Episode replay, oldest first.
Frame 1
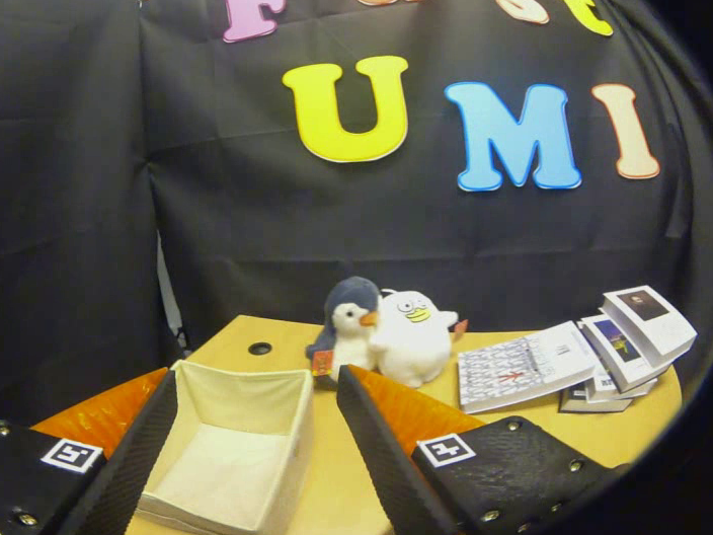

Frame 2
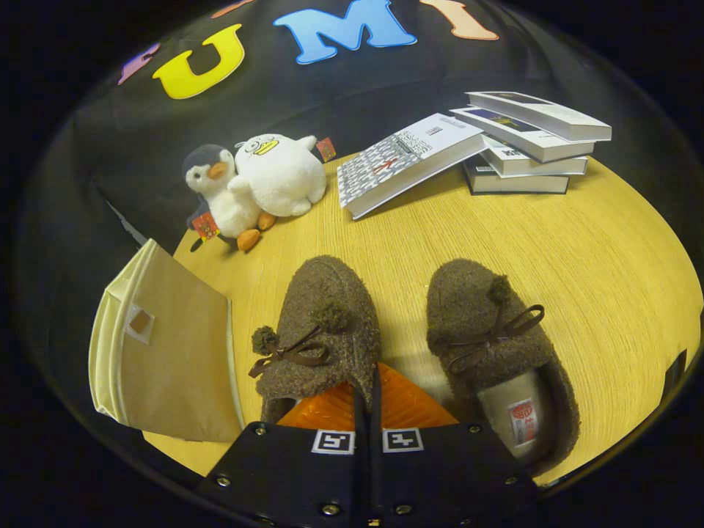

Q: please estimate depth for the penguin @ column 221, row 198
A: 0.362 meters
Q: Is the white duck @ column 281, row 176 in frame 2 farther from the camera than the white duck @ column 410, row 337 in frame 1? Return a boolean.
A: false
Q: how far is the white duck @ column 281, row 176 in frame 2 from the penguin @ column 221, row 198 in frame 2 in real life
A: 0.118 meters
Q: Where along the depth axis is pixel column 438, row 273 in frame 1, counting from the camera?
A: 0.782 meters
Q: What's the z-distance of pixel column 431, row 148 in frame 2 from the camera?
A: 0.291 meters
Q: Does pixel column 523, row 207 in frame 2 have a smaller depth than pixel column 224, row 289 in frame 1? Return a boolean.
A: true
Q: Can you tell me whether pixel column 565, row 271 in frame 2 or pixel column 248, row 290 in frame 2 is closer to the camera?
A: pixel column 565, row 271 in frame 2
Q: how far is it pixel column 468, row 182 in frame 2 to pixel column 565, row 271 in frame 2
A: 0.216 meters
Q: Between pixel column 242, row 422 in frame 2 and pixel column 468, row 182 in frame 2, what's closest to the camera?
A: pixel column 242, row 422 in frame 2
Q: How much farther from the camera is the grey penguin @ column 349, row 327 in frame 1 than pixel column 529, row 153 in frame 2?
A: 0.291 meters
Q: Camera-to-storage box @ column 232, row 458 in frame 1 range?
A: 0.385 meters
